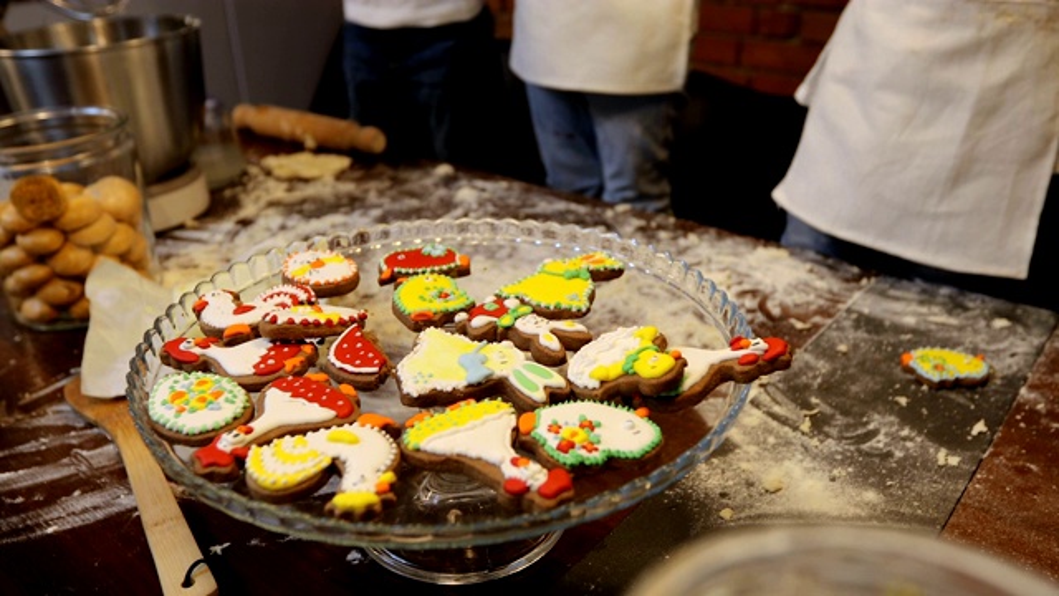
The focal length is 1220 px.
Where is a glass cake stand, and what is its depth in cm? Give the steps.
Location: (455, 502)
Endpoints: (153, 447), (748, 333)
Span in pixels = sqrt((748 - 153)^2 + (447 - 333)^2) = 606 px
Actual span ≈ 32.7 cm
Distance = focal length * actual span / span in pixels = 1220 * 32.7 / 606 = 65.8 cm
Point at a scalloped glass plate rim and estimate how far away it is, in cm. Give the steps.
Location: (439, 532)
Endpoints: (141, 432), (747, 388)
Span in pixels = sqrt((747 - 141)^2 + (432 - 388)^2) = 608 px
Actual span ≈ 27.6 cm
Distance = focal length * actual span / span in pixels = 1220 * 27.6 / 608 = 55.4 cm
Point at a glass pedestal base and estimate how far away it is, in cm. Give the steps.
Location: (465, 560)
Endpoints: (376, 562), (558, 540)
Span in pixels = sqrt((558 - 376)^2 + (562 - 540)^2) = 183 px
Actual span ≈ 9.8 cm
Distance = focal length * actual span / span in pixels = 1220 * 9.8 / 183 = 65.3 cm
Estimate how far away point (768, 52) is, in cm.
190.2
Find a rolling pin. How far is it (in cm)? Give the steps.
Location: (308, 128)
Endpoints: (232, 113), (384, 143)
Span in pixels = sqrt((384 - 232)^2 + (143 - 113)^2) = 155 px
Actual span ≈ 17.1 cm
Distance = focal length * actual span / span in pixels = 1220 * 17.1 / 155 = 134.6 cm
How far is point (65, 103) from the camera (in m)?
1.030
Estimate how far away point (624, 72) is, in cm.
133.0
